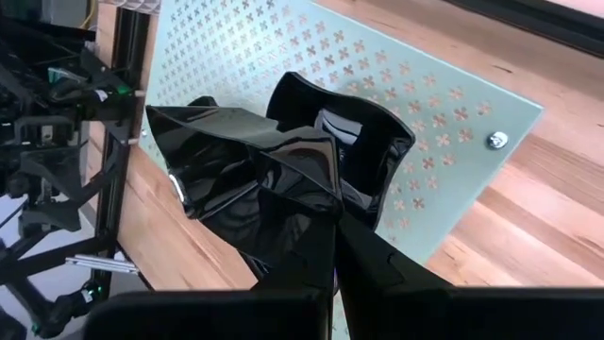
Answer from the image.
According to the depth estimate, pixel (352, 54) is 19.0 centimeters from the camera.
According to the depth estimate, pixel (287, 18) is 21.2 centimeters from the camera.
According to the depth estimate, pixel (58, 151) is 39.1 centimeters from the camera.
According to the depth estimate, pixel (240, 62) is 24.4 centimeters from the camera.
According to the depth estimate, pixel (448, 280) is 31.3 centimeters from the camera.
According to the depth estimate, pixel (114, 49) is 58.3 centimeters from the camera.
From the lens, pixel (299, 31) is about 20.8 centimeters away.
